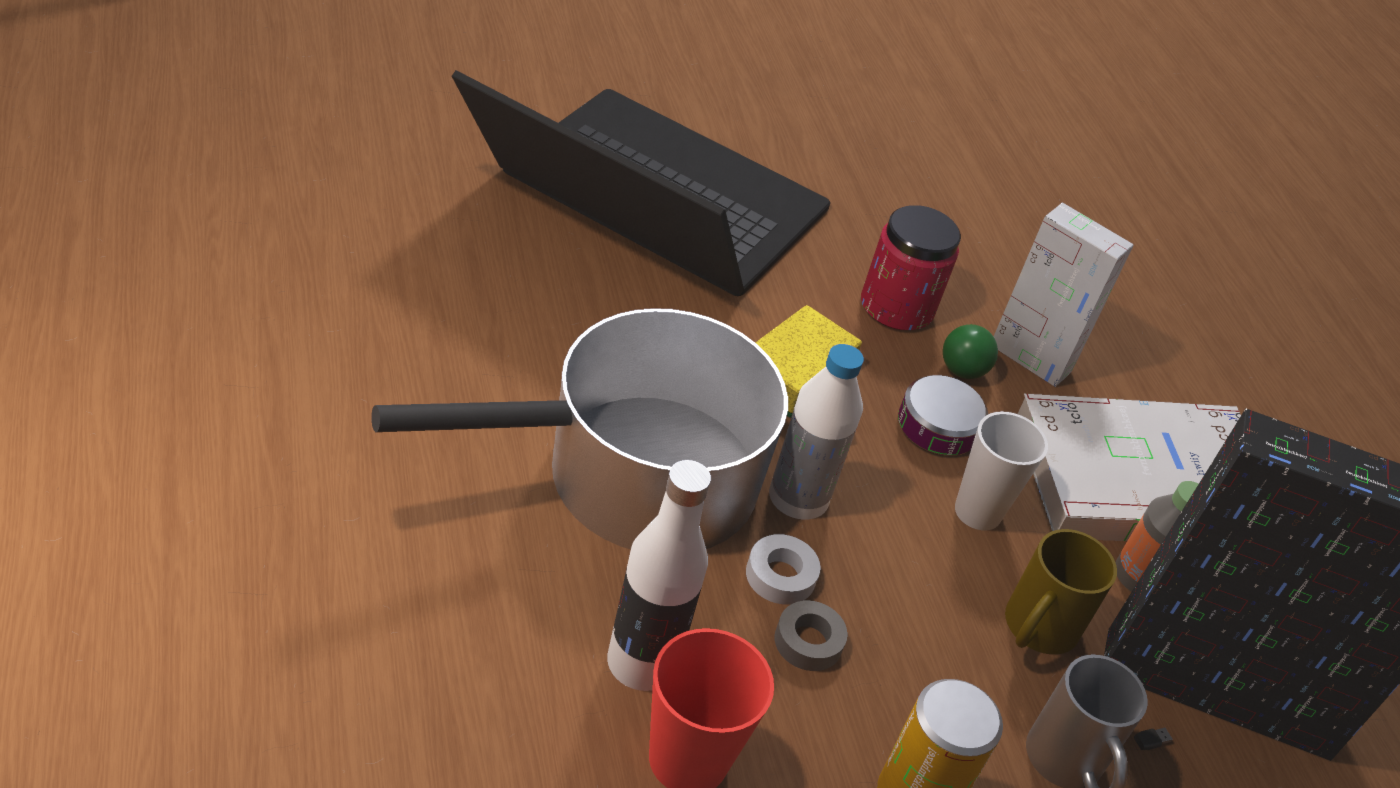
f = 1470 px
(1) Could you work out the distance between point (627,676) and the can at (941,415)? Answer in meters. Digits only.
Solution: 0.44
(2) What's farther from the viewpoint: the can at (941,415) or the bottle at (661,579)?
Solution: can
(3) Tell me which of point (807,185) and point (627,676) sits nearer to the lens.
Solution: point (627,676)
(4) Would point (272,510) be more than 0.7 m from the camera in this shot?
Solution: Yes
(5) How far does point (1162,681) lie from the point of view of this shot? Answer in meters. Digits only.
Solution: 1.28
